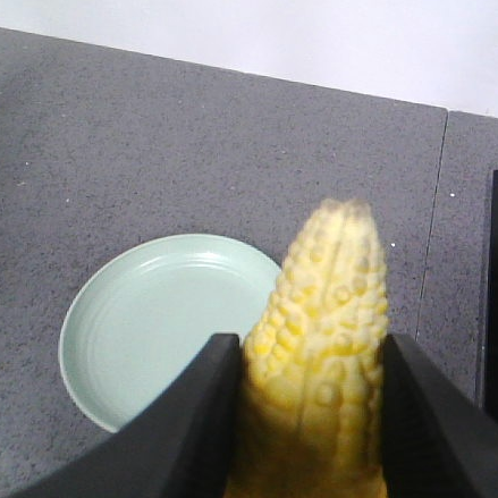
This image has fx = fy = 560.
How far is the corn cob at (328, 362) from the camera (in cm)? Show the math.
True span: about 2.5 cm
Opposite edges: (244, 362), (380, 362)
Span in pixels = 380 - 244 = 136 px
Distance = focal length * true span / span in pixels = 560 * 2.5 / 136 = 10.3 cm
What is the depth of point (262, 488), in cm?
10.2
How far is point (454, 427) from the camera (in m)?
0.082
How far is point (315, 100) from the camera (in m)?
0.731
